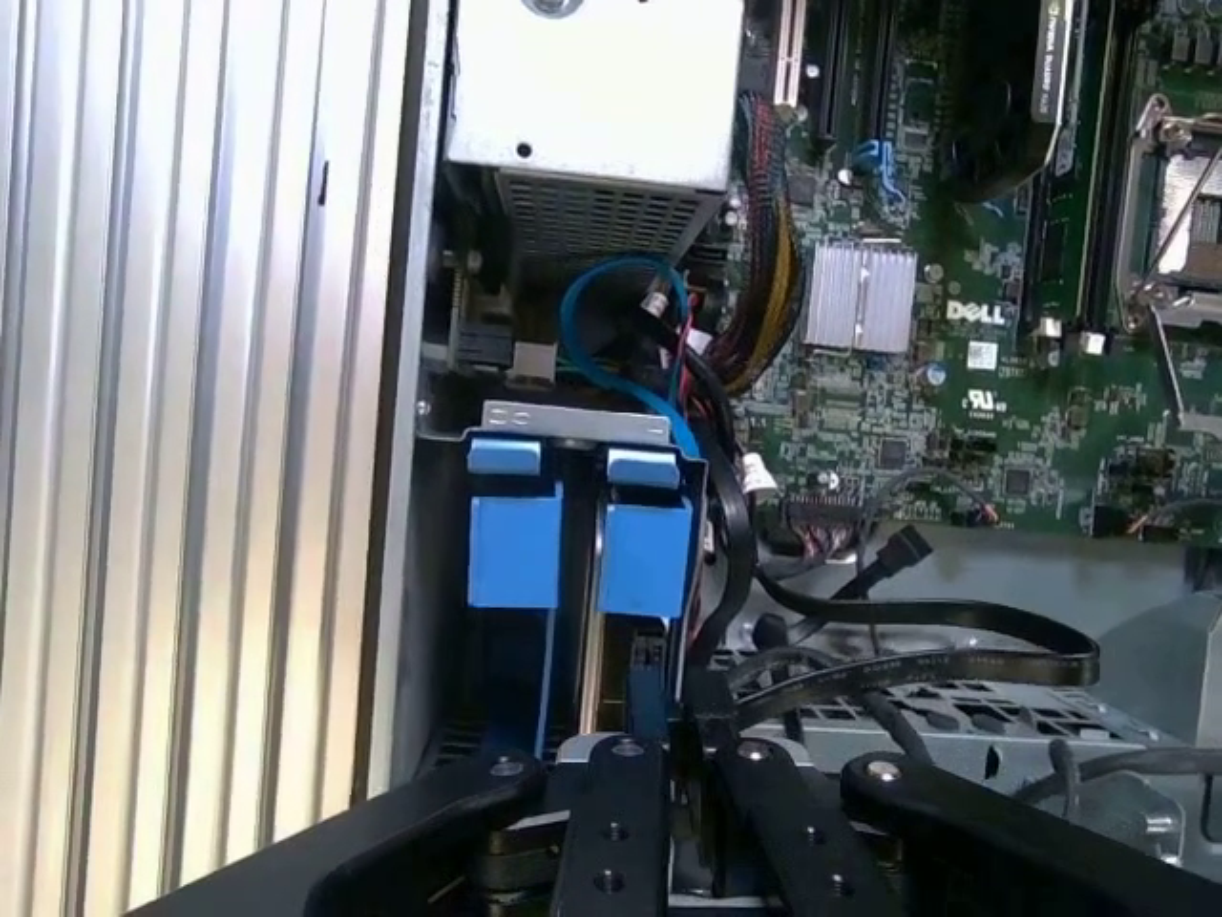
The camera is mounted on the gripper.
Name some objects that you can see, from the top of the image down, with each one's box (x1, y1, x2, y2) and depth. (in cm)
green motherboard: [741, 2, 1222, 537], 32.8 cm
multicolored wire bundle: [708, 94, 802, 395], 24.3 cm
blue cable: [853, 139, 907, 204], 30.1 cm
silver heatsink: [802, 243, 916, 353], 30.8 cm
blue cable: [559, 256, 701, 458], 22.2 cm
black flat cable: [687, 424, 756, 667], 21.6 cm
black cable connector: [834, 525, 934, 600], 29.5 cm
black flat cable: [1012, 747, 1222, 804], 21.5 cm

